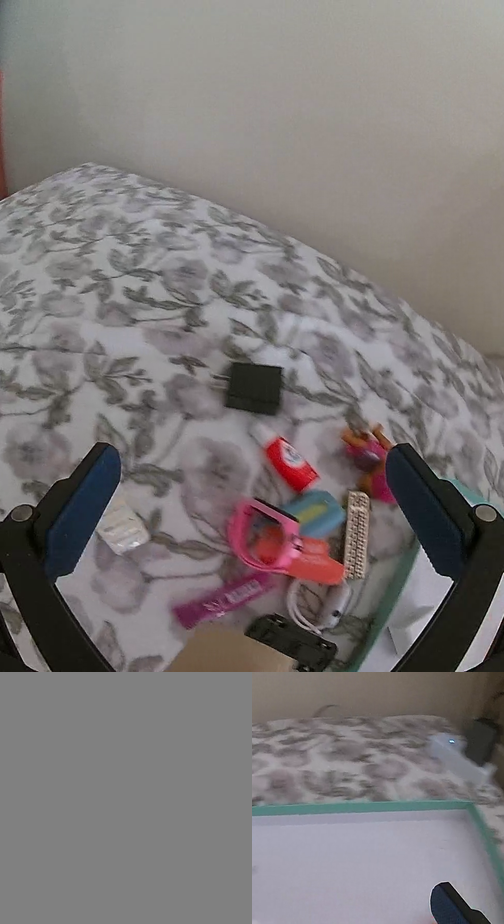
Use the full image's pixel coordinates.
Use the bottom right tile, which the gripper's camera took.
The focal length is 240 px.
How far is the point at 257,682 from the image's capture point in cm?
40.9

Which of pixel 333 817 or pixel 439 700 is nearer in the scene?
pixel 333 817

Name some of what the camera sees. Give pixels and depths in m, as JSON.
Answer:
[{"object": "teal-rimmed white tray", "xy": [347, 807], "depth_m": 0.266}, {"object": "white power strip", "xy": [458, 760], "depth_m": 0.373}]

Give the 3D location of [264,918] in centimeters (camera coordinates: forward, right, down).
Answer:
(18.5, -10.0, 11.2)

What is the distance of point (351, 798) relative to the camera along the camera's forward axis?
31.2 centimetres

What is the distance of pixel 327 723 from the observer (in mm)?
452

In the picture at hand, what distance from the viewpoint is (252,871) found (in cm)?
21.7

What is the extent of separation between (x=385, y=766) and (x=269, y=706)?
0.29 meters

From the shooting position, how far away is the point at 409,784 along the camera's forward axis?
1.142 ft

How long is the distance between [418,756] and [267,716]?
325mm

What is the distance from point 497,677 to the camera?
0.45 m

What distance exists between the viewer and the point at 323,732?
420 millimetres

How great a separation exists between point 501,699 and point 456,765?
24.4 centimetres

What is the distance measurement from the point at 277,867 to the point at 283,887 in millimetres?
24

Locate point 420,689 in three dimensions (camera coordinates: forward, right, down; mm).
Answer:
(507, 105, -243)

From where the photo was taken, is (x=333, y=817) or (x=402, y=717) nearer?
(x=333, y=817)

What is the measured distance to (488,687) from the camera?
0.49m

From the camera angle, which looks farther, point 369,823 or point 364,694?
point 364,694
